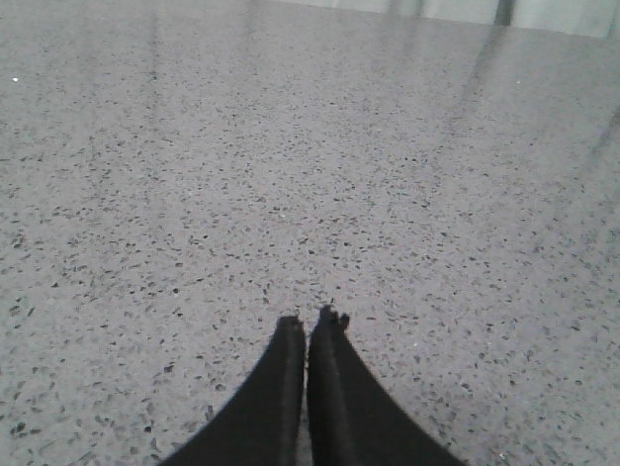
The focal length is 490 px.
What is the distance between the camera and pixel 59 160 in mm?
235

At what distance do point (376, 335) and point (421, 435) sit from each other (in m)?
0.105

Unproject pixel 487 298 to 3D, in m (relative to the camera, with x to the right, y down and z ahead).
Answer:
(0.071, 0.026, 0.199)

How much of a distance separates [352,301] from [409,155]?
13.1 cm

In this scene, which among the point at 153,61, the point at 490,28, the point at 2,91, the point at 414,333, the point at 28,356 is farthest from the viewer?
the point at 490,28

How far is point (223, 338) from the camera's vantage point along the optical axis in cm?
16.6

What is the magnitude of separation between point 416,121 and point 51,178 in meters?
0.224

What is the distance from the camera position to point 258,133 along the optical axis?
286 millimetres

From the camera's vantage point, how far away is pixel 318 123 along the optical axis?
0.307 meters

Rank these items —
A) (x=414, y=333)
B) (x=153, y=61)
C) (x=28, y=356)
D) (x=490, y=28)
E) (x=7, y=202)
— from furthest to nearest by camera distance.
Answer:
(x=490, y=28) > (x=153, y=61) > (x=7, y=202) > (x=414, y=333) > (x=28, y=356)

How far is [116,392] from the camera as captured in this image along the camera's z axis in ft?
0.479

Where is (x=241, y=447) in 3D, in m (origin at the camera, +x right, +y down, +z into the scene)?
(-0.009, 0.028, 0.066)

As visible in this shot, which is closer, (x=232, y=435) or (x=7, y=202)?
(x=232, y=435)

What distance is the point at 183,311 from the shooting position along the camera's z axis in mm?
173

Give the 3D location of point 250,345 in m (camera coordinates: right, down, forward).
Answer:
(-0.020, 0.038, 0.165)

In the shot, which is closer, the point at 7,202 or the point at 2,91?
the point at 7,202

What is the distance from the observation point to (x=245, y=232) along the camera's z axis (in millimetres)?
211

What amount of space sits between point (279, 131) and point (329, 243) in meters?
0.105

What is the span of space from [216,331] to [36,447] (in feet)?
0.192

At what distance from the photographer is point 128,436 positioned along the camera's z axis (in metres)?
0.136

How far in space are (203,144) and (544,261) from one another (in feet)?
0.593

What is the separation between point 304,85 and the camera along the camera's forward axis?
1.159 ft

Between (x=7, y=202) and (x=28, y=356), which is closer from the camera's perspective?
(x=28, y=356)
